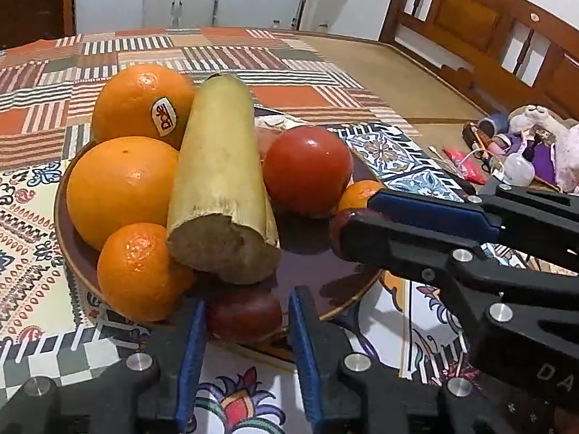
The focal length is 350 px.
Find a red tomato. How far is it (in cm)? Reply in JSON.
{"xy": [309, 169], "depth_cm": 16.7}
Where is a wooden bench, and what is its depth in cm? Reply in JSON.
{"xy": [496, 29], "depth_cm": 94.7}
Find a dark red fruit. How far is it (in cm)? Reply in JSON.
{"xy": [245, 312], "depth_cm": 11.8}
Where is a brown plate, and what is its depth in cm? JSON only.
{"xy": [328, 292], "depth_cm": 15.5}
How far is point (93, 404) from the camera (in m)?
0.06
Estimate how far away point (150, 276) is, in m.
0.11
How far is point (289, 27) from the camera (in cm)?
208.1
